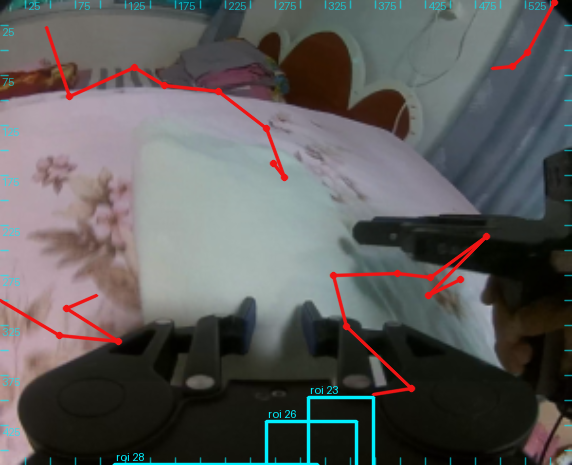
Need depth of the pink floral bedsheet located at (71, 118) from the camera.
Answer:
Approx. 236 millimeters.
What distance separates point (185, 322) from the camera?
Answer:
Approx. 147 millimeters.
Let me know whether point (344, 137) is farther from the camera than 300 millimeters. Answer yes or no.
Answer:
Yes.
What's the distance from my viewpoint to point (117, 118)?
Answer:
Approx. 274 millimeters.
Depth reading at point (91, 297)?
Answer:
Approx. 132 millimeters.
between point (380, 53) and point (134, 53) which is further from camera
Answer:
Point (134, 53).
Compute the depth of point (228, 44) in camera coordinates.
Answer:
Approx. 1254 millimeters.
